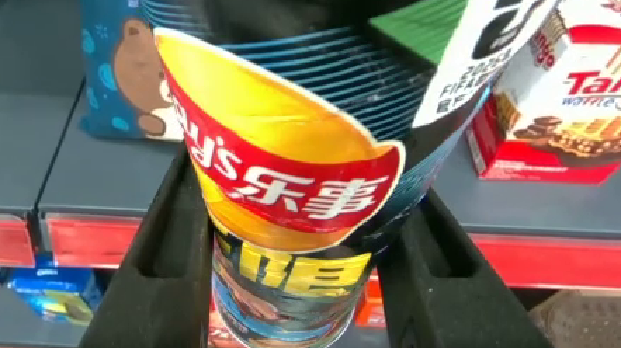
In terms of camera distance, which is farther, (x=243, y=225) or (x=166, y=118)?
(x=166, y=118)

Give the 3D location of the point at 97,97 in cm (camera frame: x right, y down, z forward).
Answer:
(-14.8, -5.3, 30.6)

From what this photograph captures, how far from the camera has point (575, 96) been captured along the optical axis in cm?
29.4

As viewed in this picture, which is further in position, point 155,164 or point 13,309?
point 13,309

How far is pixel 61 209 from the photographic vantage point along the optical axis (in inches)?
12.41

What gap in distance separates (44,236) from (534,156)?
35.6 centimetres

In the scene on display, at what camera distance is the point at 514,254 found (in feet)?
1.14

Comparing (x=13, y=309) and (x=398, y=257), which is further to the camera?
(x=13, y=309)

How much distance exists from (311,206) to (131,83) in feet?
0.81

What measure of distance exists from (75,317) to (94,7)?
0.55 m

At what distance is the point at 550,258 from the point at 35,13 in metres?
0.49

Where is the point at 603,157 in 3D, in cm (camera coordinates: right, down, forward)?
(20.4, -1.2, 34.5)

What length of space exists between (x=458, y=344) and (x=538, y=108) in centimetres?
26.7

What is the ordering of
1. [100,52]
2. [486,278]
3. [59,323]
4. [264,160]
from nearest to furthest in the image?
1. [264,160]
2. [486,278]
3. [100,52]
4. [59,323]

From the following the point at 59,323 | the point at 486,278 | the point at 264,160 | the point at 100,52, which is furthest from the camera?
the point at 59,323

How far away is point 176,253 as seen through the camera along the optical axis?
8.8cm

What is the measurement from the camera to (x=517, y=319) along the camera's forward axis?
0.260 ft

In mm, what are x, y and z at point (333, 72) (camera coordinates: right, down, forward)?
(3, -11, 51)

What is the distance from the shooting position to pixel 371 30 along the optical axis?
0.154 feet

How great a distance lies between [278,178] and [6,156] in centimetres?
35.1

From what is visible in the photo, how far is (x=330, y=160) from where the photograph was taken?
63mm

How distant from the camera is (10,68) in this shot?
1.239 feet

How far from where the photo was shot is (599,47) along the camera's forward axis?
262 millimetres
